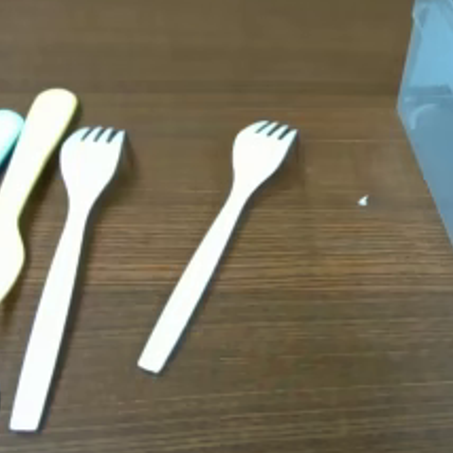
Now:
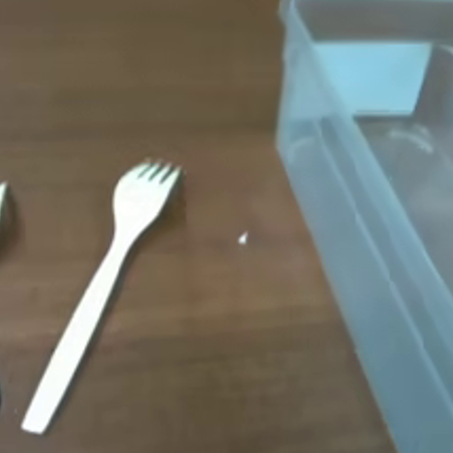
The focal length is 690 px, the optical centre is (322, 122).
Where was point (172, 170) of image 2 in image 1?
[291, 128]
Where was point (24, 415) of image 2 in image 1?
[140, 354]
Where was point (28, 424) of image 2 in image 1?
[144, 362]
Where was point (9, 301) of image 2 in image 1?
[126, 242]
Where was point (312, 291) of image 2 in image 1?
[435, 259]
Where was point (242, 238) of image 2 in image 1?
[362, 199]
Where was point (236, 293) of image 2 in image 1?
[355, 254]
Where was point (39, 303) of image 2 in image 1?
[155, 247]
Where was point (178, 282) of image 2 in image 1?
[296, 238]
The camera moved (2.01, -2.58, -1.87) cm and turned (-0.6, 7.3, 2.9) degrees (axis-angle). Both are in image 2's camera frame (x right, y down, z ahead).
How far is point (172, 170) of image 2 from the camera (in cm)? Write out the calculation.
In image 1: (291, 128)
Lens distortion: small
With the camera's turn undone = (291, 128) rotated by (0.6, -7.3, -2.9) degrees = (202, 125)
Shift in y = 125 - 170 = -45 px
Pixels from centre = 125 - 122 = 3 px
Depth = (focal length × move down - pixels from centre × move ahead) / shift = (690 × (-2.58) - 3 × (-1.87)) / (-45) = (-1780.2 - (-5.61)) / (-45) = -1774.59 / (-45) = 39.4 cm
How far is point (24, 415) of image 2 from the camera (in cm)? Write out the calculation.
In image 1: (140, 354)
Lens distortion: small
With the camera's turn undone = (140, 354) rotated by (0.6, -7.3, -2.9) degrees = (56, 367)
Shift in y = 367 - 415 = -48 px
Pixels from centre = 367 - 122 = 245 px
Depth = (focal length × move down - pixels from centre × move ahead) / shift = (690 × (-2.58) - 245 × (-1.87)) / (-48) = (-1780.2 - (-458.15)) / (-48) = -1322.05 / (-48) = 27.5 cm
